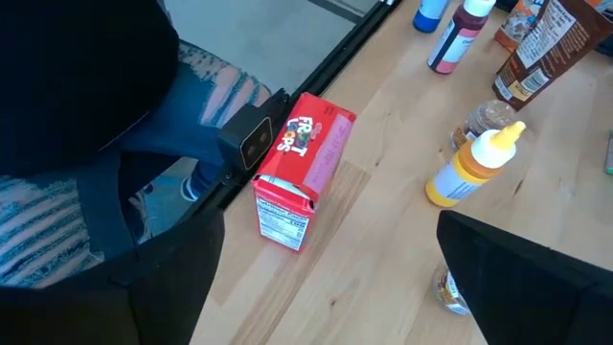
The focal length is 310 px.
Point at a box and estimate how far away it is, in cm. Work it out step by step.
Position in the image: (297, 169)
Endpoints: (266, 156), (327, 183)
Size in pixels = √((327 − 266)² + (183 − 156)²) = 67 px
Physical size ≈ 3.9 cm
Depth = focal length × physical size ÷ size in pixels = 310 × 3.9 ÷ 67 = 18.0 cm
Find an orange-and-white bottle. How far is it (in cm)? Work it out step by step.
Position in the image: (482, 156)
Endpoints: (464, 145), (489, 179)
Size in pixels = √((489 − 464)² + (179 − 145)²) = 42 px
Physical size ≈ 3.3 cm
Depth = focal length × physical size ÷ size in pixels = 310 × 3.3 ÷ 42 = 24.4 cm
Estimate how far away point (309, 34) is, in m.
1.594
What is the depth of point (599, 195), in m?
0.331
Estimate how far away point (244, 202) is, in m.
0.297
